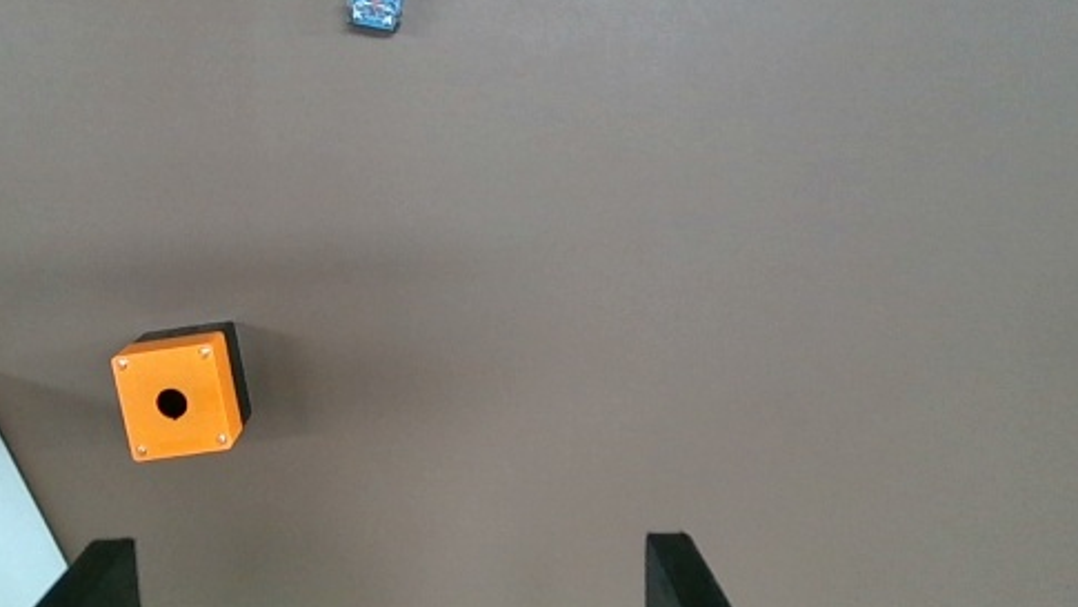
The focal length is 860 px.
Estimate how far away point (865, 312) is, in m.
0.647
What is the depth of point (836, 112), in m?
0.622
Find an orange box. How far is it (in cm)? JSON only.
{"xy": [181, 379], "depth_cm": 59.3}
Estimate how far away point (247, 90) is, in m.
0.622
